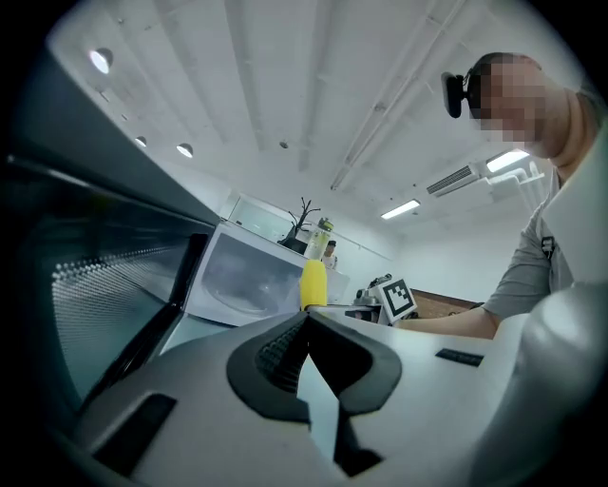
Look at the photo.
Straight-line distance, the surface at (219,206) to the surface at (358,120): 4.30 m.
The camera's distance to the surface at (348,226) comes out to 4.26 m.
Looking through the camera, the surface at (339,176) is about 3.49 m away.
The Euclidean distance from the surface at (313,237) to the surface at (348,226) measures 3.97 m.
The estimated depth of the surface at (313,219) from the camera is 4.24 m.
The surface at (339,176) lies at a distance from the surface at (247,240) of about 3.75 m.
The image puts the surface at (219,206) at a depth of 4.07 m.
